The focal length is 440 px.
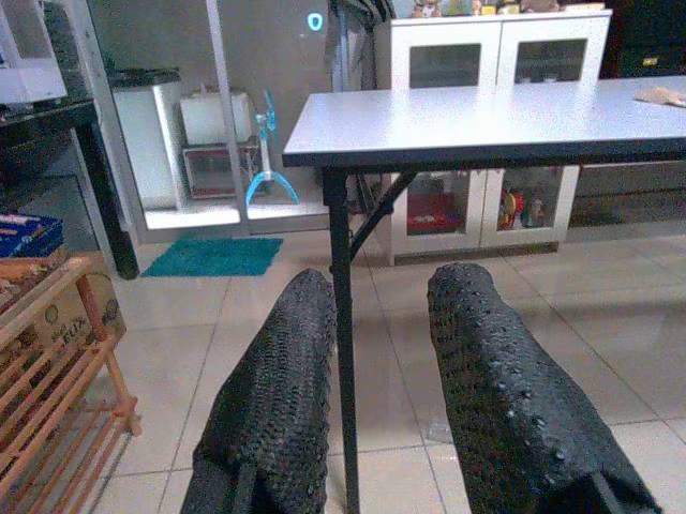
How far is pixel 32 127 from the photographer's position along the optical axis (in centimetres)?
113.0

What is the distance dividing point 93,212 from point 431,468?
4.596ft

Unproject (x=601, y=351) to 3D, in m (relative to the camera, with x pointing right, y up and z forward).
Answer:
(0.695, -0.266, 1.170)

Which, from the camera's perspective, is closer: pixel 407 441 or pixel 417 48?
pixel 407 441

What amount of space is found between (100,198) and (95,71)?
0.480 meters

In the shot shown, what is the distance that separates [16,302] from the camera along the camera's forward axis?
2.286 feet

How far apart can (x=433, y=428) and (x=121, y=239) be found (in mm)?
1259

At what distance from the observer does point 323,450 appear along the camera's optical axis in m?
0.067

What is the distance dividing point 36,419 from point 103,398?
1.275ft

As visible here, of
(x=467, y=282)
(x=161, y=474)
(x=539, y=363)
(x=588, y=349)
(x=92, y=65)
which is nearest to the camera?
(x=539, y=363)

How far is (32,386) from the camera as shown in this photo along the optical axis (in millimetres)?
906

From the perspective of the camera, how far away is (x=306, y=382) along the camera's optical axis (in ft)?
0.209

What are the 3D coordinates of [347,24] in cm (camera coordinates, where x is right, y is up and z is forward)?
(1.0, 86.3, 163.1)

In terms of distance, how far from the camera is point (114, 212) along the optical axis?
1.542 metres

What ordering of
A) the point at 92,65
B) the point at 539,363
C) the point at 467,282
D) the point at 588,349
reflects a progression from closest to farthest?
the point at 539,363
the point at 467,282
the point at 588,349
the point at 92,65

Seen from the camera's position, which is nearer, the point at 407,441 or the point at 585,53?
the point at 407,441

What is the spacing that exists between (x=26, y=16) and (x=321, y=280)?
4.678 ft

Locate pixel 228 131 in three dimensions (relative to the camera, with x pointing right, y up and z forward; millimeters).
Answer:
(-467, 493, 1748)

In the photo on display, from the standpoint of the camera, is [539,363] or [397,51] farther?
[397,51]

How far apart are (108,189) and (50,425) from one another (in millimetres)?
1017

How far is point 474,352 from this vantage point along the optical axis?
69 mm

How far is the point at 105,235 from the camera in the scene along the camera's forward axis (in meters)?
1.582

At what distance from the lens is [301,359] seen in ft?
0.220
